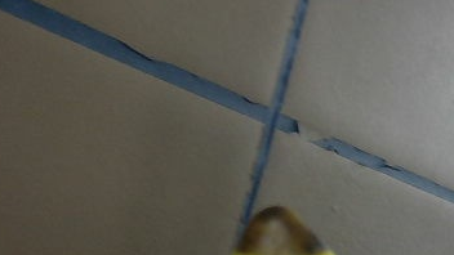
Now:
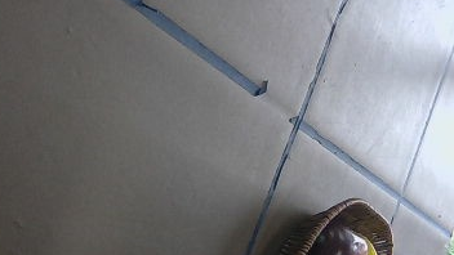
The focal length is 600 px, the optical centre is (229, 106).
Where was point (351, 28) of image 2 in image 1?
out of view
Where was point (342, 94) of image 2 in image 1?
out of view
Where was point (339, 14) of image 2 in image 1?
out of view
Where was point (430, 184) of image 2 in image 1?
out of view
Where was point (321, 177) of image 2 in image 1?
out of view
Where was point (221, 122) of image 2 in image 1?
out of view
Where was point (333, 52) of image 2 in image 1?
out of view
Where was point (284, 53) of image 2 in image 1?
out of view
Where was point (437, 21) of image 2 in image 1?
out of view
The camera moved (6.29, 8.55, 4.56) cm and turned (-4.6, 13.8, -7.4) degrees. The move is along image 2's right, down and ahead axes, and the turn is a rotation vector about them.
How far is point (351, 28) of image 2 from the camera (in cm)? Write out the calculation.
Same point in image 1: out of view, so can't triangulate
Depth ~ 67.8 cm
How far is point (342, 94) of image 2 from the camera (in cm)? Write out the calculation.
Same point in image 1: out of view, so can't triangulate
Depth ~ 69.6 cm
